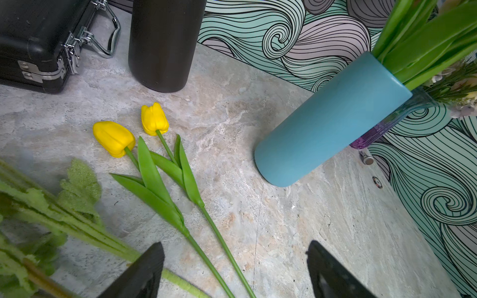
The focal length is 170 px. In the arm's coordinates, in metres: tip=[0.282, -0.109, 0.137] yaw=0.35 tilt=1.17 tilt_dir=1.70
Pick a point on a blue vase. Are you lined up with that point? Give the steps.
Blue vase: at (361, 95)
Spot straight below the gripper: (181, 267)
Error right in the picture ≈ 0.134 m
Error up in the picture ≈ 0.147 m
Picture right, in the arm's axes = (cos(yaw), sin(yaw)) = (cos(0.35), sin(0.35)) = (0.939, 0.343)
Picture up, in the arm's axes = (-sin(yaw), cos(yaw)) = (-0.343, 0.939)
Move = error right * picture right + error up * picture up = 0.134 * (0.939, 0.343) + 0.147 * (-0.343, 0.939) = (0.075, 0.184) m
New position = tip + move = (0.282, -0.109) + (0.075, 0.184) = (0.357, 0.075) m
Length of the move = sqrt(0.075^2 + 0.184^2) = 0.199 m
Lined up (within 0.02 m)? 0.199 >= 0.02, so no
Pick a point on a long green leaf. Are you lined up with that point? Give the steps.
Long green leaf: at (166, 210)
Spot straight below the gripper: (181, 267)
Error right in the picture ≈ -0.032 m
Error up in the picture ≈ 0.052 m
Picture right, in the arm's axes = (cos(yaw), sin(yaw)) = (cos(0.35), sin(0.35)) = (0.939, 0.343)
Picture up, in the arm's axes = (-sin(yaw), cos(yaw)) = (-0.343, 0.939)
Move = error right * picture right + error up * picture up = -0.032 * (0.939, 0.343) + 0.052 * (-0.343, 0.939) = (-0.048, 0.038) m
New position = tip + move = (0.282, -0.109) + (-0.048, 0.038) = (0.234, -0.071) m
Length of the move = sqrt((-0.048)^2 + 0.038^2) = 0.061 m
Lined up (within 0.02 m)? 0.061 >= 0.02, so no
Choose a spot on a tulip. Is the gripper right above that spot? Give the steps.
Tulip: at (113, 135)
Spot straight below the gripper: (181, 267)
Error right in the picture ≈ -0.112 m
Error up in the picture ≈ 0.119 m
Picture right, in the arm's axes = (cos(yaw), sin(yaw)) = (cos(0.35), sin(0.35)) = (0.939, 0.343)
Picture up, in the arm's axes = (-sin(yaw), cos(yaw)) = (-0.343, 0.939)
Move = error right * picture right + error up * picture up = -0.112 * (0.939, 0.343) + 0.119 * (-0.343, 0.939) = (-0.146, 0.073) m
New position = tip + move = (0.282, -0.109) + (-0.146, 0.073) = (0.136, -0.036) m
Length of the move = sqrt((-0.146)^2 + 0.073^2) = 0.163 m
Lined up (within 0.02 m)? 0.163 >= 0.02, so no
